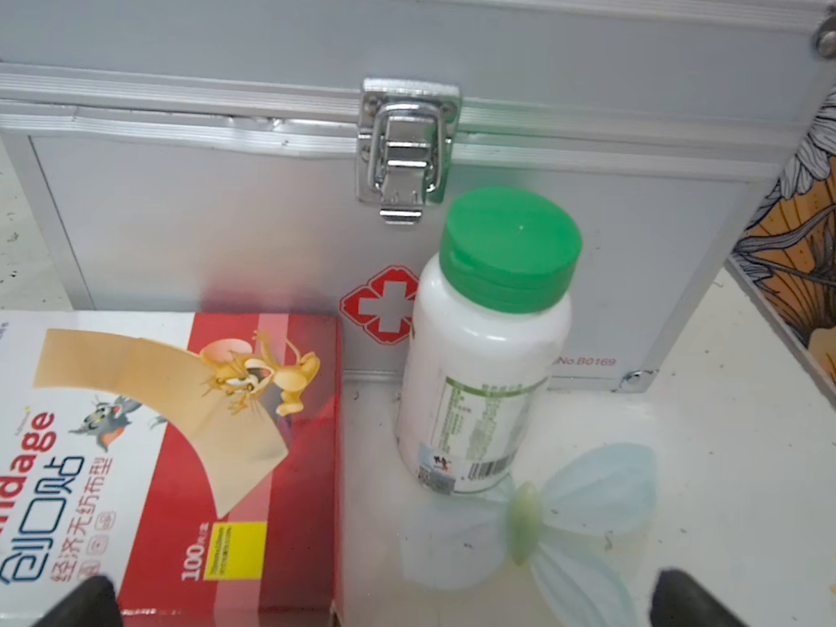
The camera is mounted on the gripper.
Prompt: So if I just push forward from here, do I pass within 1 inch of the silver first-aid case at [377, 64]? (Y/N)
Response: N.

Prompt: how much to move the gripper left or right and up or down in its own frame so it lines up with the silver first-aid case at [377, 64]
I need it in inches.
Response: left by 0.1, up by 2.9

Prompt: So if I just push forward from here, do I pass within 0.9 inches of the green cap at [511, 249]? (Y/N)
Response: N.

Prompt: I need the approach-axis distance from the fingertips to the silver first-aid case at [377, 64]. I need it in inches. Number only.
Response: 4.0

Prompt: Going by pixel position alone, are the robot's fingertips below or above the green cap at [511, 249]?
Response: Below.

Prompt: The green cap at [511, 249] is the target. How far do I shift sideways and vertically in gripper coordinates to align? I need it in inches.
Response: right by 1.4, up by 1.2

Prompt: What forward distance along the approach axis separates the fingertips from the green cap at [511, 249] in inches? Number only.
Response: 3.1

